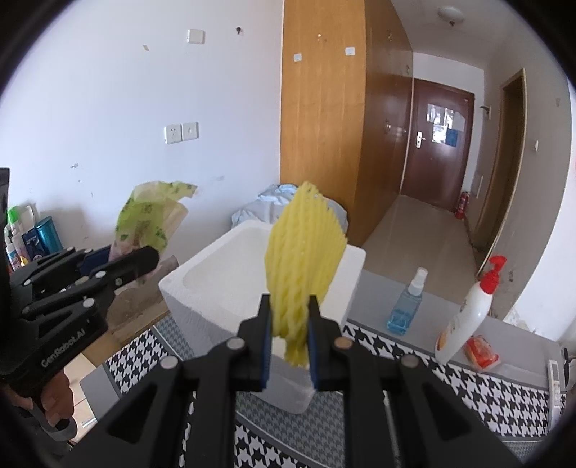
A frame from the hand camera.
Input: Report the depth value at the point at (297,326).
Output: 9.7 cm
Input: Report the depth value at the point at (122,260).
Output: 11.2 cm
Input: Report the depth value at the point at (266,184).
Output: 150.9 cm
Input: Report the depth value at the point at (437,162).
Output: 272.8 cm
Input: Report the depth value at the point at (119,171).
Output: 68.7 cm
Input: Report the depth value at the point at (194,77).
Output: 76.3 cm
